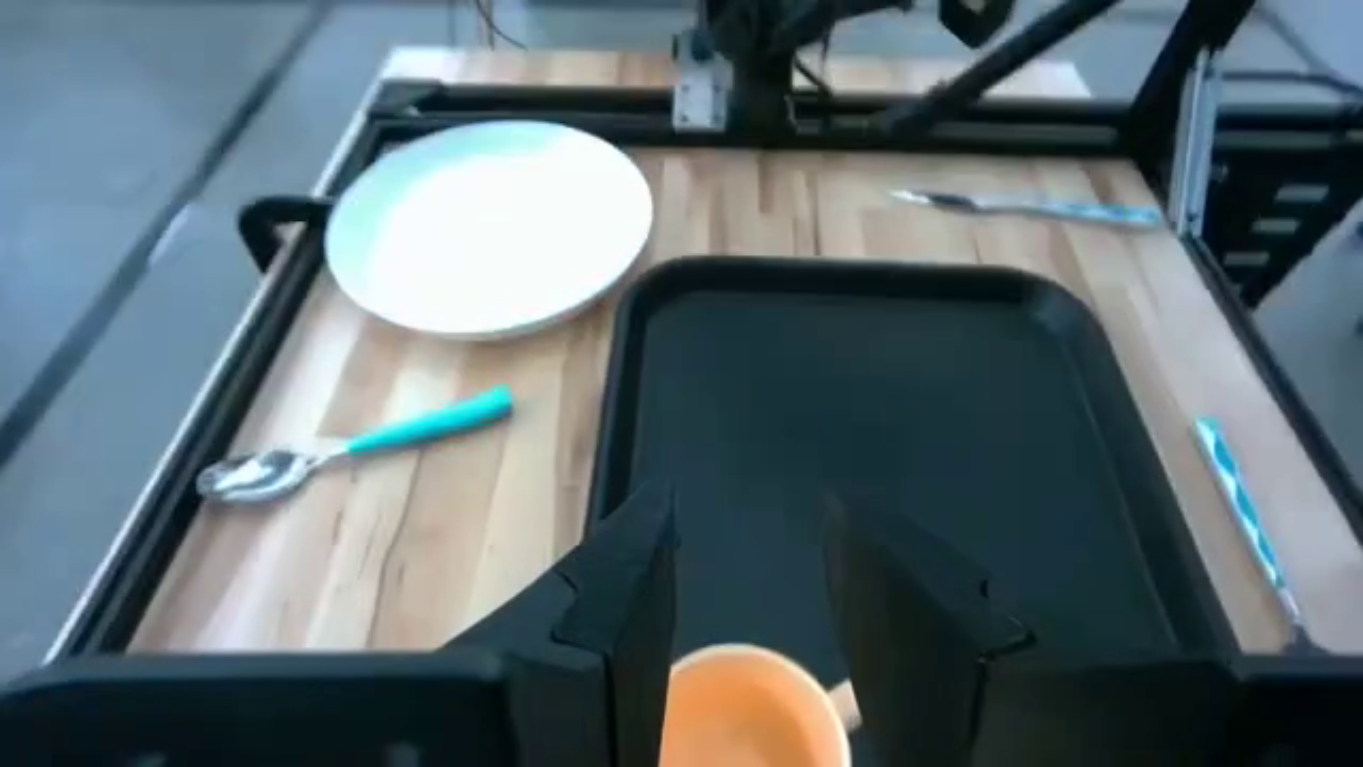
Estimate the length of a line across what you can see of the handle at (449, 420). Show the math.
Physical size ≈ 10.9 cm
Endpoints: (351, 455), (512, 398)
Size in pixels = √((512 - 351)² + (455 - 398)²) = 171 px
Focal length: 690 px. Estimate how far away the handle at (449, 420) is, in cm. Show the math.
Depth = focal length × physical size / size in pixels = 690 × 10.9 / 171 = 44.0 cm
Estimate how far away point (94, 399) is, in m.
1.61
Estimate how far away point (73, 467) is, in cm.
149.1
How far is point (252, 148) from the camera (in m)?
2.28
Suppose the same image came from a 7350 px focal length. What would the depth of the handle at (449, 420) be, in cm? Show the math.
Depth = focal length × physical size / size in pixels = 7350 × 10.9 / 171 = 468.5 cm
